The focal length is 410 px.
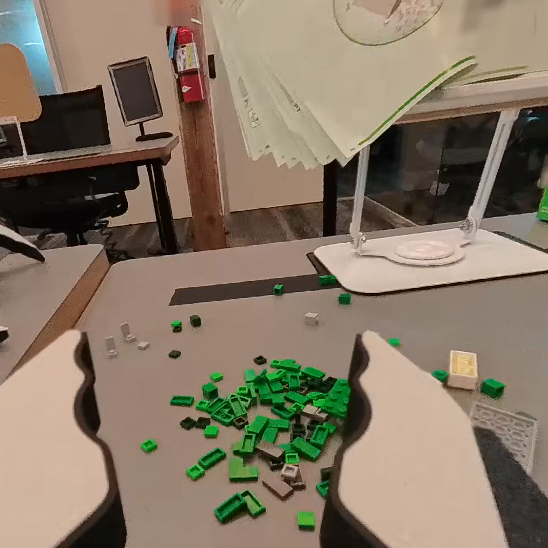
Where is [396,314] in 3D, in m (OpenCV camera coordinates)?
(0.106, 0.044, 0.392)

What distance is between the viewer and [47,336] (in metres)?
0.338

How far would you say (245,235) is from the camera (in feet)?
10.754

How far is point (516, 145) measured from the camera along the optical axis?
3.146m

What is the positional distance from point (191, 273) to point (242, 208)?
3.543m

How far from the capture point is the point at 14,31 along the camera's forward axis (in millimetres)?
3414

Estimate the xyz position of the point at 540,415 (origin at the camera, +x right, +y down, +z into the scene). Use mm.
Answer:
(156, 89, 257)

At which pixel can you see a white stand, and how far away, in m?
(433, 260), 0.492 m

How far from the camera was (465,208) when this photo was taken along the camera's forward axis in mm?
3091

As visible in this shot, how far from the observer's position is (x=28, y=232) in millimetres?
3195

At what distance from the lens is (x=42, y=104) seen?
240.6 centimetres

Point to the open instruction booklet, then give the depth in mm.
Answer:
(396, 4), 382 mm

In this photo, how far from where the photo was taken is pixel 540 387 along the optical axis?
28.4 centimetres

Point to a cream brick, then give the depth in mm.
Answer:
(462,368), 289 mm
